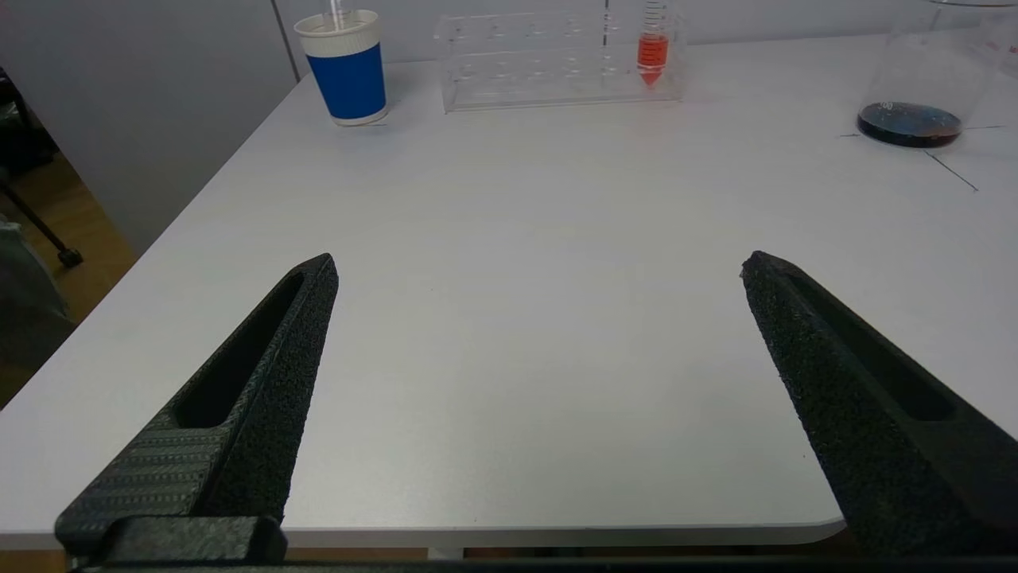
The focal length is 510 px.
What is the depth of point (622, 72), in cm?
51.8
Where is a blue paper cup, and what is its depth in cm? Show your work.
Position in the image: (340, 40)
Endpoints: (313, 73), (381, 64)
Size in the image = sqrt((381 - 313)^2 + (73 - 64)^2) = 69 px
Actual size ≈ 6.4 cm
Distance = focal length * actual size / size in the image = 510 * 6.4 / 69 = 47.3 cm
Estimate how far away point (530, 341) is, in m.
0.280
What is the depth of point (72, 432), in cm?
25.8
